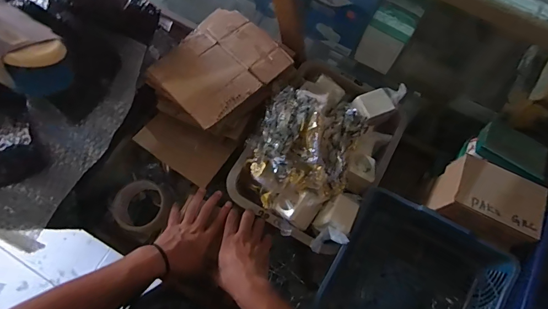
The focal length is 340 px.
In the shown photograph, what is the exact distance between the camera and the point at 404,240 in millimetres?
550

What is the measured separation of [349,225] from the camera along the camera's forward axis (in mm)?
517

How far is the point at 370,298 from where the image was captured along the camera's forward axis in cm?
56.2

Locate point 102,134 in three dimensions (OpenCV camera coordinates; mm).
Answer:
(-288, -34, 563)

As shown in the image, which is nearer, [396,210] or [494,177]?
[494,177]

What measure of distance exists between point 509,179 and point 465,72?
0.18 meters

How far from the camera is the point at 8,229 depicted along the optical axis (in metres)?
0.51

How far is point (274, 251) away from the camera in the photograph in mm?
626

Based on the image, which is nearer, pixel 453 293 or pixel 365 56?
pixel 453 293

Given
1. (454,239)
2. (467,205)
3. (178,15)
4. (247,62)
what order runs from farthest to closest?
1. (178,15)
2. (247,62)
3. (454,239)
4. (467,205)

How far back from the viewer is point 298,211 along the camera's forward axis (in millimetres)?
537

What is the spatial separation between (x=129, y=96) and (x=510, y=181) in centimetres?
59.7

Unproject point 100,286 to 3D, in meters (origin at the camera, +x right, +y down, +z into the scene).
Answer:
(-0.211, 0.160, 0.407)

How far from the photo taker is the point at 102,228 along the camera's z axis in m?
0.59

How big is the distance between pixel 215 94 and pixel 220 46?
3.75 inches

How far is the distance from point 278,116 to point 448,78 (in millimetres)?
289

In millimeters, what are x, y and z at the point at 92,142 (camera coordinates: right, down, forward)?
(-303, -20, 561)

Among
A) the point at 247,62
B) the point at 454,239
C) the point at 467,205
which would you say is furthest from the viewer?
the point at 247,62

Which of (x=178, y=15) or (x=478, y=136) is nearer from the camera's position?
(x=478, y=136)

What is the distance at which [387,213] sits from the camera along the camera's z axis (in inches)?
21.98

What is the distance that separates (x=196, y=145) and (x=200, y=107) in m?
0.09

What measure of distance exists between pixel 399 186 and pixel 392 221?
155mm

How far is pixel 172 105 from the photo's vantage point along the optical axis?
60.4cm
